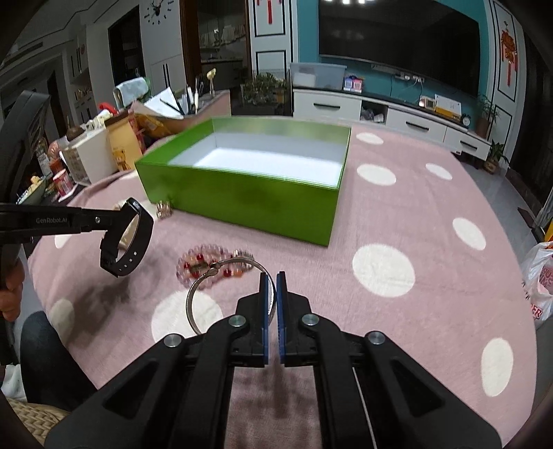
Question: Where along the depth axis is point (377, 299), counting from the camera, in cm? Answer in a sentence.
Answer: Point (377, 299) is at a depth of 17.1 cm.

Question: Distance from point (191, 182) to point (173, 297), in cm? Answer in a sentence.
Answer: Taking depth into account, point (173, 297) and point (191, 182) are 12.9 cm apart.

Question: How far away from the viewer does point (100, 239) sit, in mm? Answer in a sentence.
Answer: The distance between the lens and point (100, 239) is 240 mm.

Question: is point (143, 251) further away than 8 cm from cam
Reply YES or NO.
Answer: YES

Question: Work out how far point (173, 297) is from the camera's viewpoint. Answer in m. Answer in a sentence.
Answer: The distance from the camera to point (173, 297) is 0.180 m.

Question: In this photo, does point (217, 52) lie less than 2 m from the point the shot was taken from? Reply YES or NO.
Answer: NO

